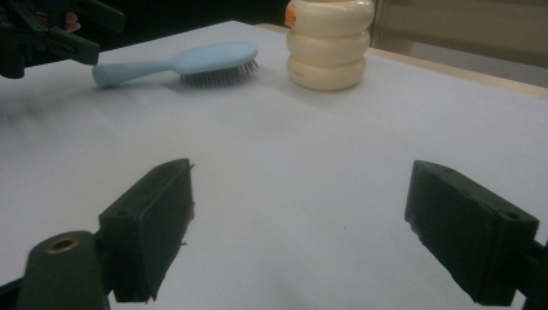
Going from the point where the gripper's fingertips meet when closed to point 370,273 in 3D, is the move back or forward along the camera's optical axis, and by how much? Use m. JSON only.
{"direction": "forward", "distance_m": 0.050}

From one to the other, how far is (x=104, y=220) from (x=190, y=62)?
0.33 meters

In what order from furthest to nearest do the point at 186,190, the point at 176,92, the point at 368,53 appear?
1. the point at 368,53
2. the point at 176,92
3. the point at 186,190

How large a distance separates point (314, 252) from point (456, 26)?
1.69 metres

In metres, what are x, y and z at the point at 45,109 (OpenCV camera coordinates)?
(-0.282, -0.057, 0.345)

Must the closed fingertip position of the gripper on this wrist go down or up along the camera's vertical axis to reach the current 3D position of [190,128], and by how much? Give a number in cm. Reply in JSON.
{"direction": "up", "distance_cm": 3.4}

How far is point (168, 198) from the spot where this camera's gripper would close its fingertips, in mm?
52

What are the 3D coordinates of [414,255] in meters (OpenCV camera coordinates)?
(0.086, 0.062, 0.172)

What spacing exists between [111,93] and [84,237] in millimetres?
371

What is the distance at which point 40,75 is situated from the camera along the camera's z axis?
1.417ft

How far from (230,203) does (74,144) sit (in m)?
0.19

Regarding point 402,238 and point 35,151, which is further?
point 35,151

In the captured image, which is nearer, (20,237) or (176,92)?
(20,237)

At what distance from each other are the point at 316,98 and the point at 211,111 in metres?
0.13

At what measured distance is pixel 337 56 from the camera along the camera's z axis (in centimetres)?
32.5

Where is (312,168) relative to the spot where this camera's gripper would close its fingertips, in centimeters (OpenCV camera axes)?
(2.4, 0.5, 12.8)

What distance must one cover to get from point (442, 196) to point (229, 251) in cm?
13.3

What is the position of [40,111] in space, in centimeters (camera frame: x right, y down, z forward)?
(-28.5, -5.3, 34.1)

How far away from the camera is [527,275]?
0.06 metres

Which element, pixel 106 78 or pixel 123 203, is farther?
pixel 106 78

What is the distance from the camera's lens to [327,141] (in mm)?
271

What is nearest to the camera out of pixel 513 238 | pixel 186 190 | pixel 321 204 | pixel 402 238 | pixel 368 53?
pixel 513 238

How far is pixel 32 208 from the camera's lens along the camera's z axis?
8.45 inches

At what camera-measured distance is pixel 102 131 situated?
301 millimetres

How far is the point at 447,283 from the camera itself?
15.6 centimetres

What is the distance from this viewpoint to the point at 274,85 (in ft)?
1.24

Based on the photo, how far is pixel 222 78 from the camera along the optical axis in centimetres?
40.3
